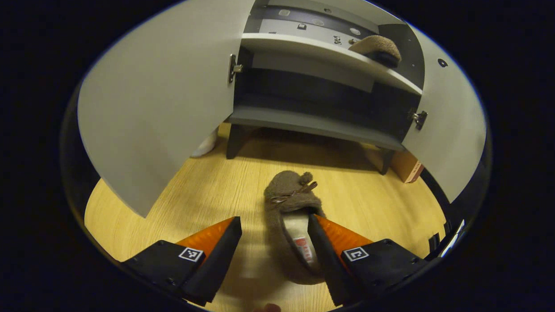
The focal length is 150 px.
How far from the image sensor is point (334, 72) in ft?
1.48

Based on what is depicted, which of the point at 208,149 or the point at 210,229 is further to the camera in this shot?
the point at 208,149

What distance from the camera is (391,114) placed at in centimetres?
40.7

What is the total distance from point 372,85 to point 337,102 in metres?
0.21

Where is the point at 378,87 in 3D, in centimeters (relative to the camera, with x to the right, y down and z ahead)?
(44.7, -34.1, 44.4)

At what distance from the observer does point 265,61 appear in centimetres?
42.7

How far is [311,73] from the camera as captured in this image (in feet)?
1.52

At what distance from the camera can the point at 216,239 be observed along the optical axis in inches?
3.72

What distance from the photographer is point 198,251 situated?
6.6 cm

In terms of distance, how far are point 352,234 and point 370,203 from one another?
28.1cm

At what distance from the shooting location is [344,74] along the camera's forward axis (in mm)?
446

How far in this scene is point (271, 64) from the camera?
0.44m

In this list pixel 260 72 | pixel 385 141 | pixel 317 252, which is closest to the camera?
pixel 317 252

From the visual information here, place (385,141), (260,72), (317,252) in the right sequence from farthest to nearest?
(260,72), (385,141), (317,252)

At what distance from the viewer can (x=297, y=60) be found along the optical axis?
42.1cm

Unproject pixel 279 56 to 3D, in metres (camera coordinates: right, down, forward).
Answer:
(0.012, -0.416, 0.402)

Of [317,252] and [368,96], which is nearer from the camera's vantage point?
[317,252]

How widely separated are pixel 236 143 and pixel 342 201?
31.1 cm

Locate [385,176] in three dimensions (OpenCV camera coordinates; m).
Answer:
(0.385, 0.084, 0.399)

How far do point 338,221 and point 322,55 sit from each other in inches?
19.23

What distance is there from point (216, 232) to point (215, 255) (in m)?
0.04

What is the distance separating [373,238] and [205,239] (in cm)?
33.2
